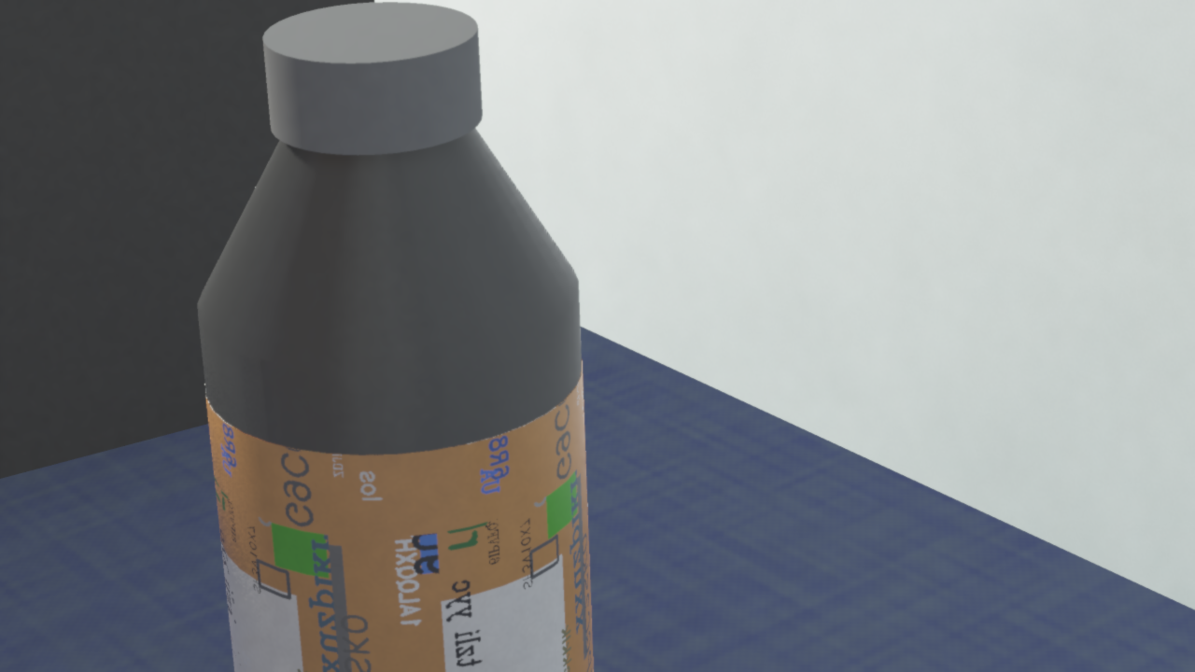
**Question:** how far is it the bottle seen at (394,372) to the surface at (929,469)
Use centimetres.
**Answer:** In the real scene, the bottle seen at (394,372) and the surface at (929,469) are separated by 48.3 cm, point to point.

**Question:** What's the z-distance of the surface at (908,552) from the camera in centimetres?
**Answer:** From where the picture was taken, the surface at (908,552) is about 46.3 cm away.

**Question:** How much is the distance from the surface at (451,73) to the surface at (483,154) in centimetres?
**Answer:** In the real scene, the surface at (451,73) and the surface at (483,154) are separated by 1.6 cm, point to point.

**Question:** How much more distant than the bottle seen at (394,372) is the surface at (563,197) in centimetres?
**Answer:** With the bottle seen at (394,372) set to zero depth, the surface at (563,197) sits at 58.1 cm.

